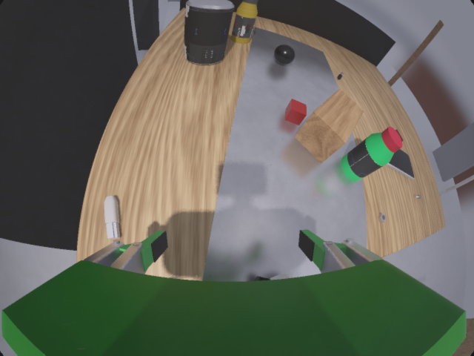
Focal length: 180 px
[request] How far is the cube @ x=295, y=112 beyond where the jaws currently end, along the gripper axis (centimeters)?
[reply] 10.4 cm from the fingertips.
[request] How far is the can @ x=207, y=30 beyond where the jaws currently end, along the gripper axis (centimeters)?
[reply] 8.8 cm from the fingertips.
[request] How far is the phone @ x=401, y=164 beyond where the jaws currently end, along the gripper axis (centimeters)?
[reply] 14.7 cm from the fingertips.
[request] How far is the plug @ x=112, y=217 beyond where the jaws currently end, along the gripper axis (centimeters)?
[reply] 1.8 cm from the fingertips.
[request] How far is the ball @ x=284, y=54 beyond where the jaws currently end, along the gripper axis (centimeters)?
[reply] 16.1 cm from the fingertips.
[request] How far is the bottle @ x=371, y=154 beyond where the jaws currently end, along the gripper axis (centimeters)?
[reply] 5.4 cm from the fingertips.
